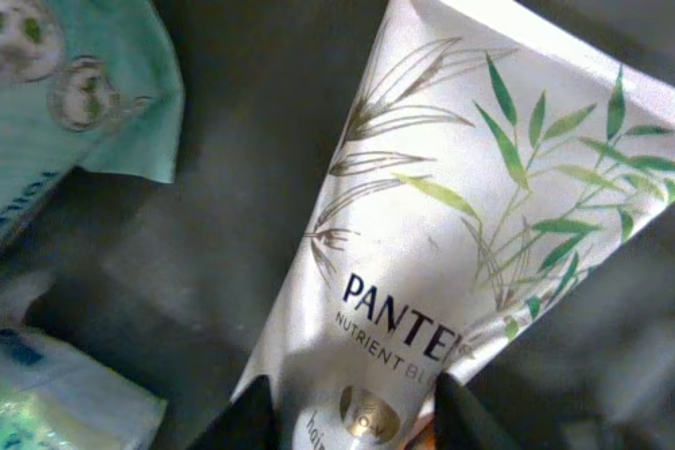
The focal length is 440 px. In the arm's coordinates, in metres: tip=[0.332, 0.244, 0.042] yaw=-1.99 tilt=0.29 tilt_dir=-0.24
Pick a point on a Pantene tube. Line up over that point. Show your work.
Pantene tube: pixel (466, 231)
Spot straight below the gripper: (353, 397)
Gap right in the picture ≈ 0.023 m
Gap up in the picture ≈ 0.037 m
Picture right, in the arm's axes = (cos(yaw), sin(yaw)) = (cos(-1.99), sin(-1.99)) = (-0.407, -0.913)
Picture up, in the arm's axes = (-sin(yaw), cos(yaw)) = (0.913, -0.407)
Move = gap right × picture right + gap up × picture up = 0.023 × (-0.407, -0.913) + 0.037 × (0.913, -0.407) = (0.024, -0.036) m
New position = tip + move = (0.332, 0.244) + (0.024, -0.036) = (0.356, 0.208) m
Distance to move = √(0.024² + (-0.036)²) = 0.043 m
Lined up before moving (within 0.02 m)? 0.043 ≥ 0.02, so no
